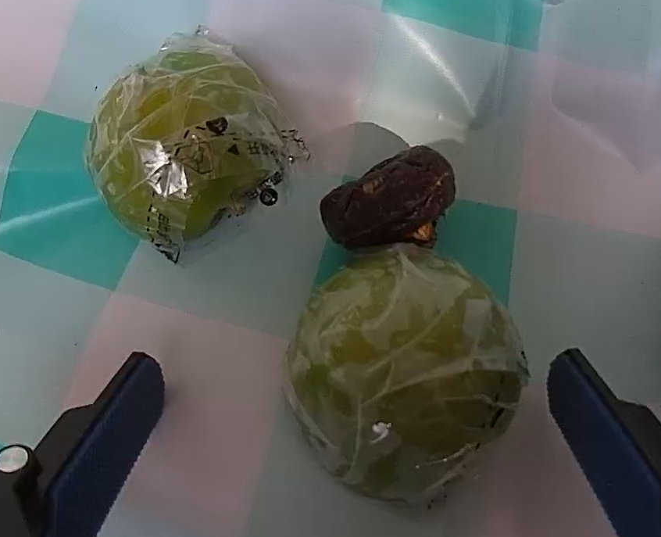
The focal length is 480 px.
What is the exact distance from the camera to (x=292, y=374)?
0.110 m

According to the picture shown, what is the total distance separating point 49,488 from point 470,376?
3.19 inches

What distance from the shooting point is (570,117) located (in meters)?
0.142

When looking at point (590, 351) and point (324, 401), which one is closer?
point (324, 401)

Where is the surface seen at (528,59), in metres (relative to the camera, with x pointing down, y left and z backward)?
(-0.069, -0.066, -0.141)

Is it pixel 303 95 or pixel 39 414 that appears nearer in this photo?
pixel 39 414

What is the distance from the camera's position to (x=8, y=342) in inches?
4.85

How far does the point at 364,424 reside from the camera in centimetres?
9.3

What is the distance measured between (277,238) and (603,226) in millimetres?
105

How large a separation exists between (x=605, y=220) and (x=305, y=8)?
0.120 m

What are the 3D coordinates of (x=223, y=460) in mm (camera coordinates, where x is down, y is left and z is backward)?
(48, 27, -111)

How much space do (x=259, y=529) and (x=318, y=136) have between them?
117 mm

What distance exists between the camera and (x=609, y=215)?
0.458 ft

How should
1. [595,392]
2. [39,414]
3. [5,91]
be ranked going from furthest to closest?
[5,91] > [39,414] > [595,392]

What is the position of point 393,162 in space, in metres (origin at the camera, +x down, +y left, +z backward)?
(-0.026, -0.016, -0.118)

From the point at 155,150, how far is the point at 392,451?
0.090m

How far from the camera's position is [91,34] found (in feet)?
0.475

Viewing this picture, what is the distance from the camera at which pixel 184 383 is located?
0.121m

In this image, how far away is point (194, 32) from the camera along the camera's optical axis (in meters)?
0.145

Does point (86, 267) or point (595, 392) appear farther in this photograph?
point (86, 267)

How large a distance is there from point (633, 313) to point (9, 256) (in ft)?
0.667

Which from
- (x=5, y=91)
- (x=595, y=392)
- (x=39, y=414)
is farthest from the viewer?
(x=5, y=91)

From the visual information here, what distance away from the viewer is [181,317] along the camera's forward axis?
13.1 centimetres
